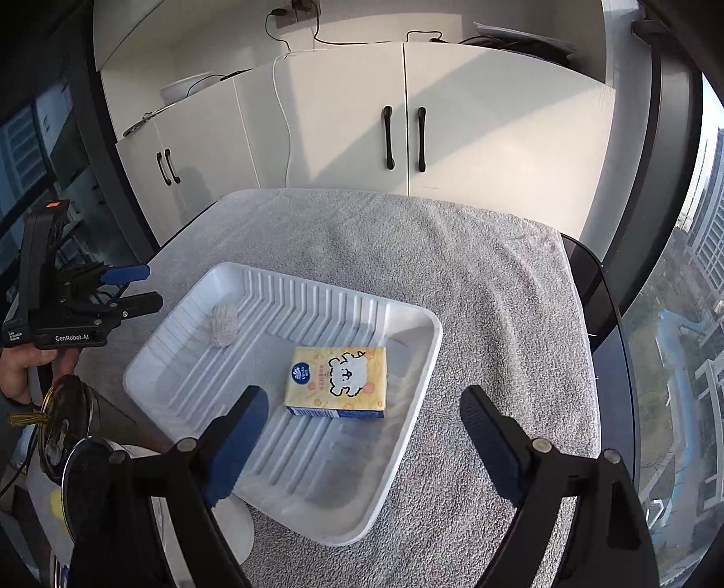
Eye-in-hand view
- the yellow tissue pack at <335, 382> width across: 73 mm.
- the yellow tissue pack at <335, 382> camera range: 196 mm.
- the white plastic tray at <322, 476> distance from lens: 174 mm.
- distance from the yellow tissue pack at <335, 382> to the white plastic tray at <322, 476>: 71 mm.
